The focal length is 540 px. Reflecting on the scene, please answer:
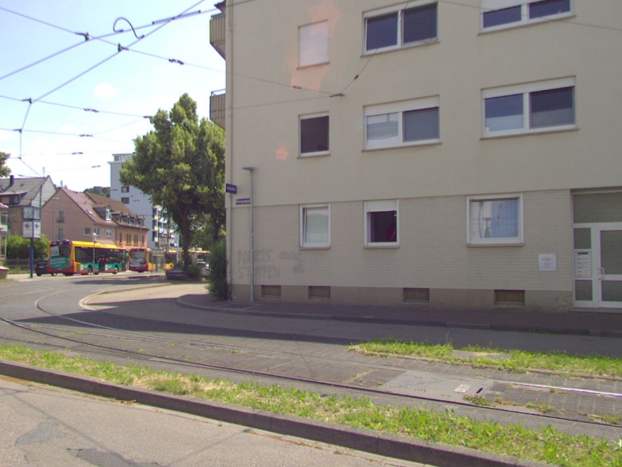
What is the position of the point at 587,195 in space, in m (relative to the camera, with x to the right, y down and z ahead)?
(7.49, -0.99, 15.83)

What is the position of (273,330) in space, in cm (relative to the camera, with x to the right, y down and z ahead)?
(-89, 220, 1254)

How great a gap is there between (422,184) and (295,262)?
15.7ft

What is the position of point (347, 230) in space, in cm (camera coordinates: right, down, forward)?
(113, -10, 1766)

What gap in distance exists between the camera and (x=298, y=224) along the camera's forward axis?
724 inches

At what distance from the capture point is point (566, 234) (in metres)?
15.4

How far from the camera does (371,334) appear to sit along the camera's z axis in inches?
480

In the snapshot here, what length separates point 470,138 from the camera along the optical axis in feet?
53.8

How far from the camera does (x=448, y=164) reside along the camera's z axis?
54.4 ft

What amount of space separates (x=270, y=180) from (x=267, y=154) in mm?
908

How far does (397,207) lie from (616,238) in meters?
5.76

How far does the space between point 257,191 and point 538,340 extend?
10292 mm

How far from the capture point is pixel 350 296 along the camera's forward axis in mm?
17539

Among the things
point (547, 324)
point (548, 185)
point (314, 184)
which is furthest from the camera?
point (314, 184)

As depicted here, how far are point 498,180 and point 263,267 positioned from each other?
7.86 meters

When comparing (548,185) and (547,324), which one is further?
(548,185)

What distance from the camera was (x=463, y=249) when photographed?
1632cm

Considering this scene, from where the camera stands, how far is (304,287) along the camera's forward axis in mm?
18127

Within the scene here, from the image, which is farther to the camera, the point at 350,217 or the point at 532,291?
the point at 350,217

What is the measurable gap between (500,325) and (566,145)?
528 centimetres

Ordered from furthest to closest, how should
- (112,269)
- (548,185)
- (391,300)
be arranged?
(112,269), (391,300), (548,185)

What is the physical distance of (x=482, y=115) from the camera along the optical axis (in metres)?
16.3

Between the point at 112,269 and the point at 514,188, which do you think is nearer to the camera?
the point at 514,188
